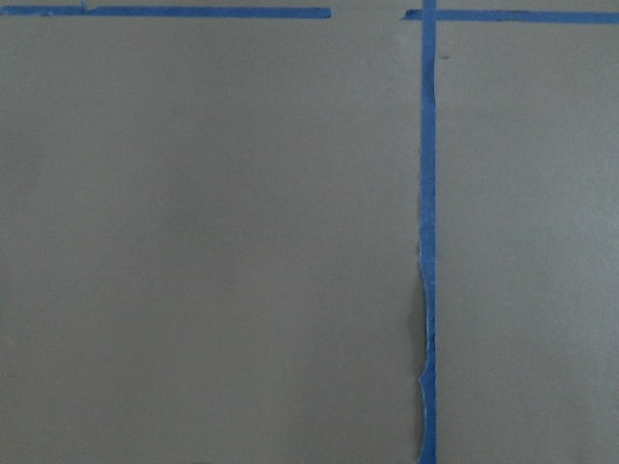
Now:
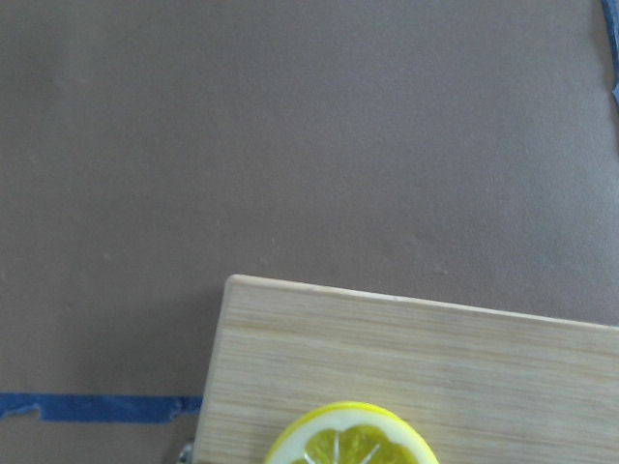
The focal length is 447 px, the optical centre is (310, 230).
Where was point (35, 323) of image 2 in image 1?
out of view
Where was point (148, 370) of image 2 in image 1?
out of view
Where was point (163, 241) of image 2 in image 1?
out of view
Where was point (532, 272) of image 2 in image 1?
out of view
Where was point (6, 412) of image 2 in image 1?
out of view
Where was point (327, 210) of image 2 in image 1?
out of view
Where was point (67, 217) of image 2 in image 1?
out of view
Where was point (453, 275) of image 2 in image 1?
out of view
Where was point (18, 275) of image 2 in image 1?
out of view
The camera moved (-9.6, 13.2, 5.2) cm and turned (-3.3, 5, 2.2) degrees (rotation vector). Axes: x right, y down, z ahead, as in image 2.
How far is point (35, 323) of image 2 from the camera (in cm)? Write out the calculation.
Match in image 1: out of view, so can't triangulate
Estimated depth: about 18.3 cm
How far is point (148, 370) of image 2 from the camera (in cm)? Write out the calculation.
Match in image 1: out of view, so can't triangulate
Estimated depth: about 17.9 cm
